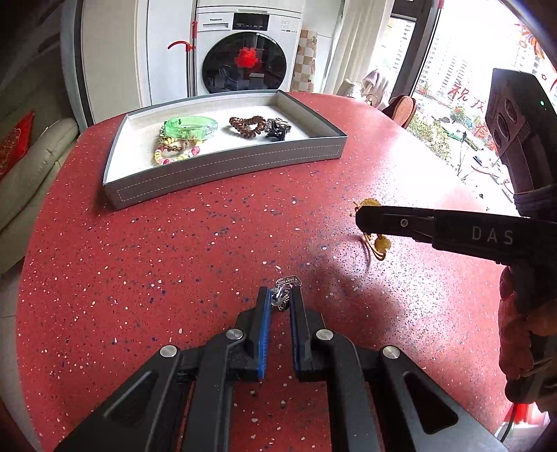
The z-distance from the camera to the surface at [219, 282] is 6.0 inches.
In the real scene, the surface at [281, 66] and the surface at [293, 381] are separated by 56.3 inches, point to point.
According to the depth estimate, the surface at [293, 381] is 4.7 inches from the camera.
